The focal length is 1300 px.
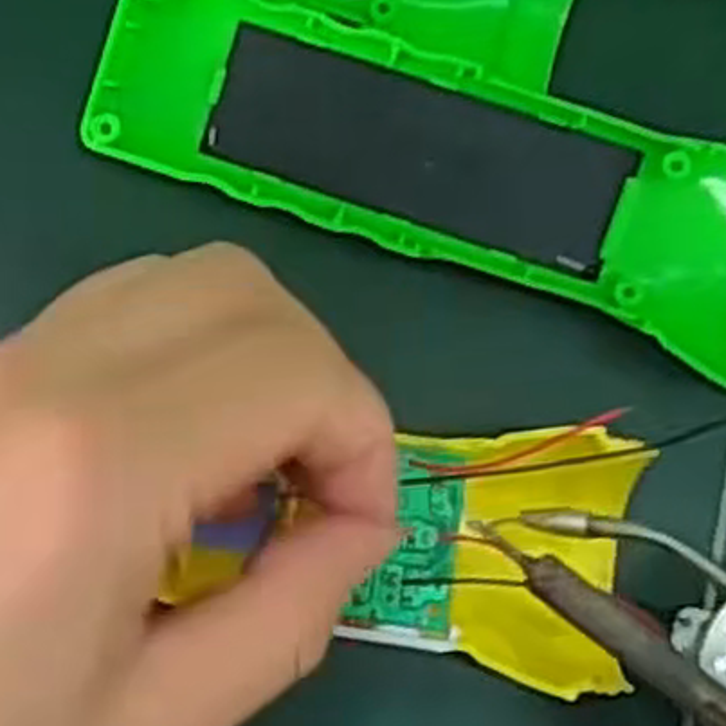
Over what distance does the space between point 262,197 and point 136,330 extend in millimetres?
78

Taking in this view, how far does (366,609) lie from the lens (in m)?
0.258

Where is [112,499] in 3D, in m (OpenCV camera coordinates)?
(-0.035, 0.019, 0.179)

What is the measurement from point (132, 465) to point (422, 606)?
0.097 m

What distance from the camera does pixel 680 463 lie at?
305mm

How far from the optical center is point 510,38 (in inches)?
11.86

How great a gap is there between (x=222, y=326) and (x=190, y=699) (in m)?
0.059

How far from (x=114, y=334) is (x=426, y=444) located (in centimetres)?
8.4

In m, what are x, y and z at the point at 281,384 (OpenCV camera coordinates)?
(-0.013, 0.003, 0.201)

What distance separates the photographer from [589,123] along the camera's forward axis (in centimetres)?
27.8

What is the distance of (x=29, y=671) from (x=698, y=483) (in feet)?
0.574

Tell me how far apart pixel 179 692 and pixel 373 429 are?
0.053 m

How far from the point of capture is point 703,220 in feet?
0.926

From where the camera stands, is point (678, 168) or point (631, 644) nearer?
point (631, 644)

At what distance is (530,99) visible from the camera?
28.0cm

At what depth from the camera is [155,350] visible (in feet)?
0.658

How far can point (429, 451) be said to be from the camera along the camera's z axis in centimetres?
26.6

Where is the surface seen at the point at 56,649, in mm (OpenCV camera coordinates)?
(-43, 40, 180)

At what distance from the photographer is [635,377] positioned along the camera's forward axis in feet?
0.964
